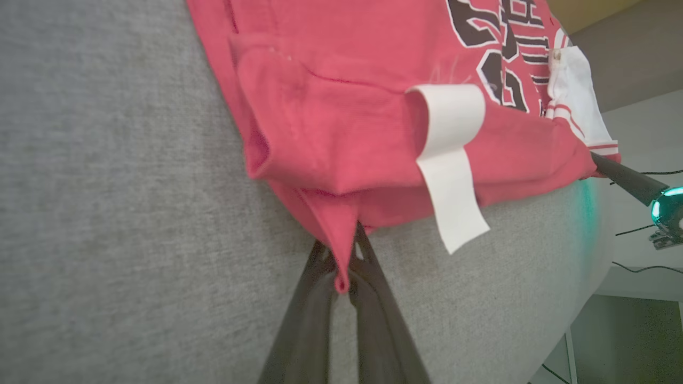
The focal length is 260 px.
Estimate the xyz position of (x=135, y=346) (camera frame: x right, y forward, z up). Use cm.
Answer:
(-5.4, 6.6, -3.8)

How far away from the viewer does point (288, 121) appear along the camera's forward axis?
0.217ft

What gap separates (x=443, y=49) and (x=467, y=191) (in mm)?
95

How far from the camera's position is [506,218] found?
17.0 cm

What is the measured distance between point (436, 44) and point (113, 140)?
150 millimetres

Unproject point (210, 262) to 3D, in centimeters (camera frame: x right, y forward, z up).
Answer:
(-3.9, 7.6, -1.7)

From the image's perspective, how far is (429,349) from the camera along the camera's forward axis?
12.8 cm

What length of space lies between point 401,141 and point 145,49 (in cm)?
7.9

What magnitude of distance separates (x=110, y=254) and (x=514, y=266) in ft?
0.70

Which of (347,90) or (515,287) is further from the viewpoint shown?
(515,287)

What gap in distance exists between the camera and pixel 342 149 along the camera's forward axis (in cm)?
7.4

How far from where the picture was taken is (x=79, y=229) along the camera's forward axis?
61 millimetres

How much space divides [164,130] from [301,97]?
4.0 centimetres

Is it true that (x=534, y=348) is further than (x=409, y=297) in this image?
Yes

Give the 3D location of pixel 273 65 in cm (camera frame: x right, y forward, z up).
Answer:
(-1.7, 6.6, 3.5)

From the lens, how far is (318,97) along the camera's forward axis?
0.237 feet

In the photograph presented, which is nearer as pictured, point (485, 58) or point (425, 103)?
point (425, 103)

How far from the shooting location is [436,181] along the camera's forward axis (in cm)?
8.7

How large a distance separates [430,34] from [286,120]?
0.378 ft

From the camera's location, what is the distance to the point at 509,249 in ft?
0.56

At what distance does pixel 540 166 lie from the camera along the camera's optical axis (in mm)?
146

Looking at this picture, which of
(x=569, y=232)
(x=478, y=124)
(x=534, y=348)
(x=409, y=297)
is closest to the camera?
(x=478, y=124)

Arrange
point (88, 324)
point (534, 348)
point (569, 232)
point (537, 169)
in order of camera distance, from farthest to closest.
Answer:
point (569, 232) → point (534, 348) → point (537, 169) → point (88, 324)
